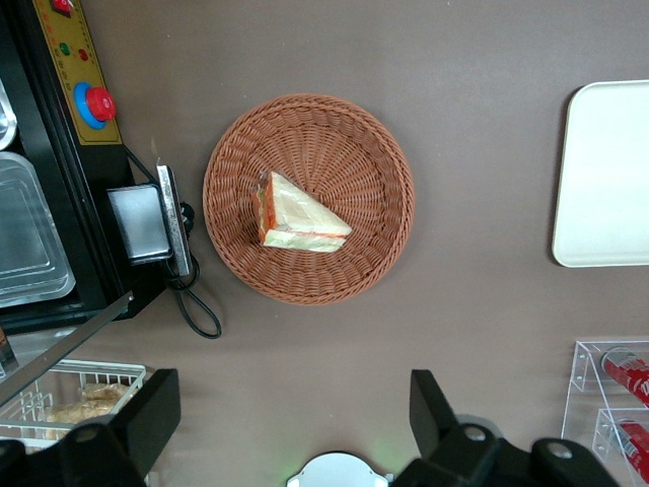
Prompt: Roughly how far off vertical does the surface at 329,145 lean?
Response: 85 degrees

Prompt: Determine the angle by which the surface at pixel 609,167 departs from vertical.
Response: 90 degrees

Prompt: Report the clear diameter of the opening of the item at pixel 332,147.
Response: 27.5 centimetres

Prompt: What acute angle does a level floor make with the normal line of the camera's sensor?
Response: 75 degrees

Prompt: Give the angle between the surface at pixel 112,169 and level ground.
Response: 87 degrees

